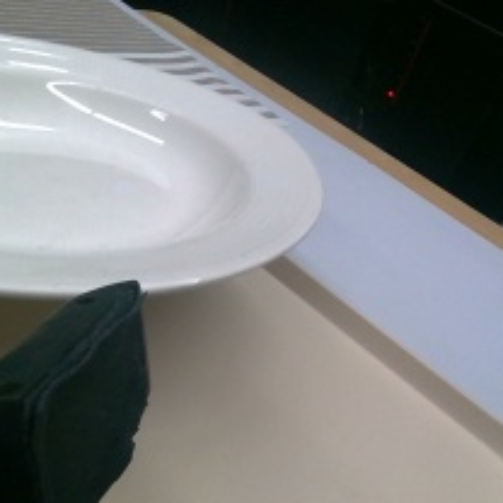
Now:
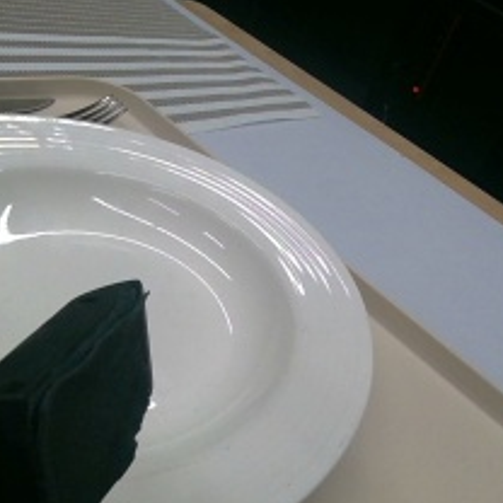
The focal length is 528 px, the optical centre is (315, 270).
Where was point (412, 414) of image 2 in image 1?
[376, 424]
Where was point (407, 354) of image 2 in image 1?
[372, 363]
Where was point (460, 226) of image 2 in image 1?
[428, 232]
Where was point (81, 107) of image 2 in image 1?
hidden
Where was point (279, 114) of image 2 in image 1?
hidden
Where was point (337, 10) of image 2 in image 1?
[310, 18]
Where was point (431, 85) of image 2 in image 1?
[405, 90]
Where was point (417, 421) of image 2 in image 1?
[381, 431]
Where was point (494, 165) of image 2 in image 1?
[470, 167]
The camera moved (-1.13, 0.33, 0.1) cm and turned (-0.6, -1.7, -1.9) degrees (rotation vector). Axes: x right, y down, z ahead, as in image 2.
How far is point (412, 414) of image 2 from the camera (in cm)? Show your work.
In image 1: (376, 424)
Lens distortion: small
Without the rotation = (376, 424) rotated by (0.6, 1.7, 1.9) degrees = (387, 421)
Disparity in x = 387 - 412 = -25 px
Pixels from centre = 387 - 315 = 72 px
Depth = (focal length * move right - pixels from centre * move ahead) / disparity = (528 * (-1.13) - 72 * 0.1) / (-25) = (-596.64 - 7.2) / (-25) = -603.84 / (-25) = 24.2 cm
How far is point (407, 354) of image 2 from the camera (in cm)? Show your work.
In image 1: (372, 363)
Lens distortion: small
Without the rotation = (372, 363) rotated by (0.6, 1.7, 1.9) degrees = (385, 360)
Disparity in x = 385 - 407 = -22 px
Pixels from centre = 385 - 315 = 70 px
Depth = (focal length * move right - pixels from centre * move ahead) / disparity = (528 * (-1.13) - 70 * 0.1) / (-22) = (-596.64 - 7) / (-22) = -603.64 / (-22) = 27.4 cm
